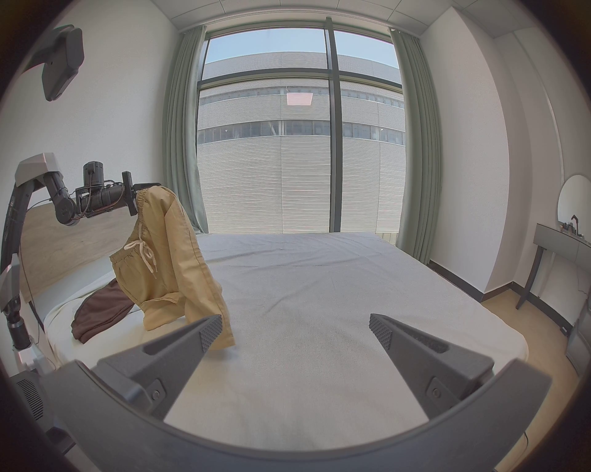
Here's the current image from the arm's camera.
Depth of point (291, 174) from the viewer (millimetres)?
1506
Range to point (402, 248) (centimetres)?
146.1
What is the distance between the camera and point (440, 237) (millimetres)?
1372
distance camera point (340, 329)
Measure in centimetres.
41.2
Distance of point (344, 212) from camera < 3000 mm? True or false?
True.
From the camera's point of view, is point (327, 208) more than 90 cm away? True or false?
True.
